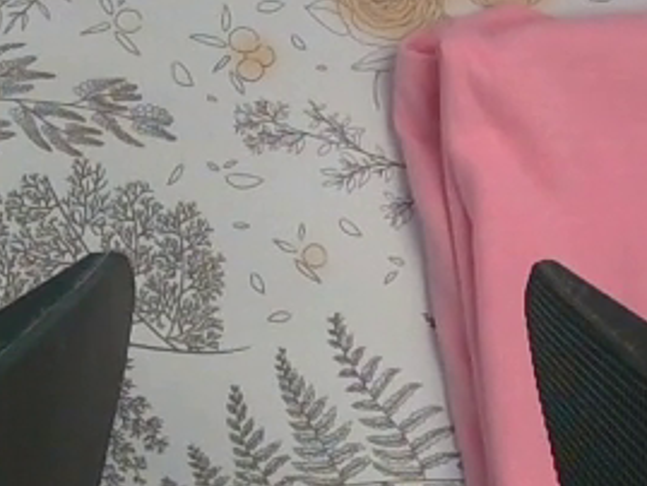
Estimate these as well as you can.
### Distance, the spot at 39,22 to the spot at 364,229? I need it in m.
The distance is about 0.120 m.

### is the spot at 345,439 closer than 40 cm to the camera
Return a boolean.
true

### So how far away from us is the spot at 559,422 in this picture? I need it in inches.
Estimated at 5.0 in.

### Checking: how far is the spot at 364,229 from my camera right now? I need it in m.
That's 0.296 m.

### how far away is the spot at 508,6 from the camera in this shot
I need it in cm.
Its depth is about 30.7 cm.

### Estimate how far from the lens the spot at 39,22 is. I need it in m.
I'd say 0.290 m.

